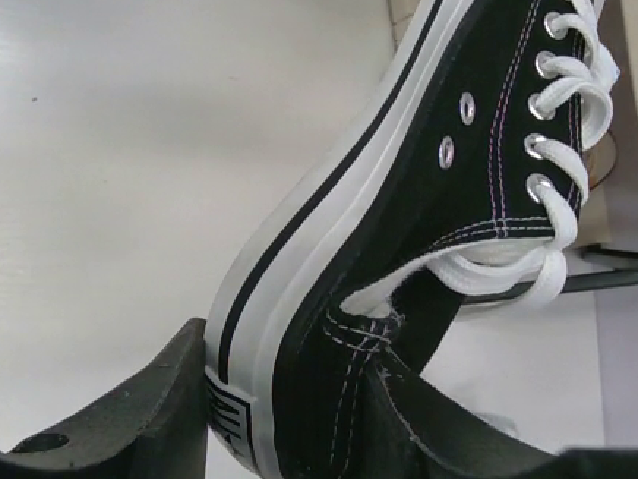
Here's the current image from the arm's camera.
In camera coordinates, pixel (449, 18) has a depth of 6.2 inches.
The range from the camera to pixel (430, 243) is 5.6 inches.
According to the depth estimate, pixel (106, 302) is 15.2 inches from the camera.
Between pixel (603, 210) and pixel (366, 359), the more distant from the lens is pixel (603, 210).
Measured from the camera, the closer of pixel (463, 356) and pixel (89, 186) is pixel (89, 186).
